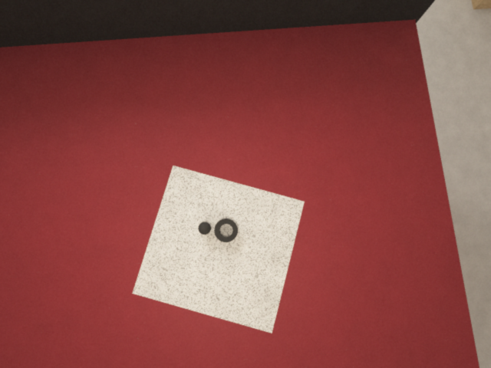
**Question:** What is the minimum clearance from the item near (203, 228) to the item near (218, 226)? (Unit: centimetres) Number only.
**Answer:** 0.9

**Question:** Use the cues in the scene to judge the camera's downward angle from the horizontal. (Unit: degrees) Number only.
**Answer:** 81

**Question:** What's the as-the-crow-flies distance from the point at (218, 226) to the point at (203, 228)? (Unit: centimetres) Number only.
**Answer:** 3.6

